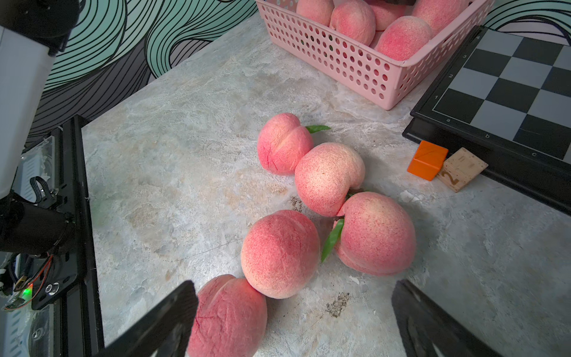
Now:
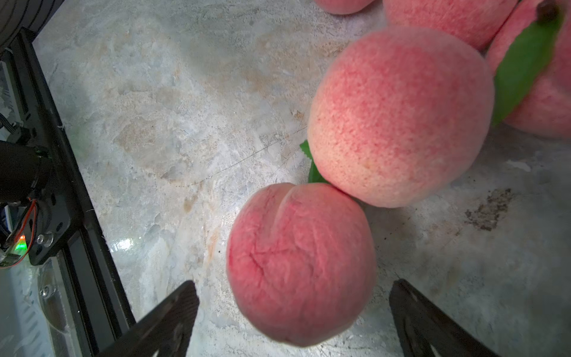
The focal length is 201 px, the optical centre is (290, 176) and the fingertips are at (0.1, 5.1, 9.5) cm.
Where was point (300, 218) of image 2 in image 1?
[223, 301]
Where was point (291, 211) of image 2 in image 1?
[220, 296]
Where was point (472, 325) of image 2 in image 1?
out of view
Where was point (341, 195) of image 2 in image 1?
[250, 289]
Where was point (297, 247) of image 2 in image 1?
[217, 316]
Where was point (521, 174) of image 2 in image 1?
[355, 285]
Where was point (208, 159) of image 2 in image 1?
[189, 244]
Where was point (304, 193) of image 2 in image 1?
[231, 287]
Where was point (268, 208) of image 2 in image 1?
[211, 293]
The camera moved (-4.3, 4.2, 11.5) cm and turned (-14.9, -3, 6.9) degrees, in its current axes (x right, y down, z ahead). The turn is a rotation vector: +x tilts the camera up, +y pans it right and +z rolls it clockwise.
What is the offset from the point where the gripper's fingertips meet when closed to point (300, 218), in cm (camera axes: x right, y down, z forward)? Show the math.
Match in image 1: (223, 301)
Lens distortion: small, but non-square pixels can throw off triangulation
Depth by eye ≈ 7.9 cm
Right of the camera ≈ 0.4 cm
Down from the camera ≈ 1.5 cm
From the fingertips = (right, down, depth) − fingertips = (0.4, 1.5, 7.9) − (0.1, 5.1, 9.5) = (0.3, -3.6, -1.6) cm
Between the fingers? no
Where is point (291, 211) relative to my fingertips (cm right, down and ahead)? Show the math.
Match in image 1: (220, 296)
Lens distortion: small, but non-square pixels can throw off triangulation
Depth by eye ≈ 8.2 cm
Right of the camera = (x − centre x) × depth / focal length = (291 − 290) × 8.2 / 201 = 0.0 cm
Down from the camera = (y − centre y) × depth / focal length = (211 − 176) × 8.2 / 201 = 1.4 cm
From the fingertips = (right, down, depth) − fingertips = (0.0, 1.4, 8.2) − (0.1, 5.1, 9.5) = (-0.1, -3.7, -1.3) cm
Between the fingers? no
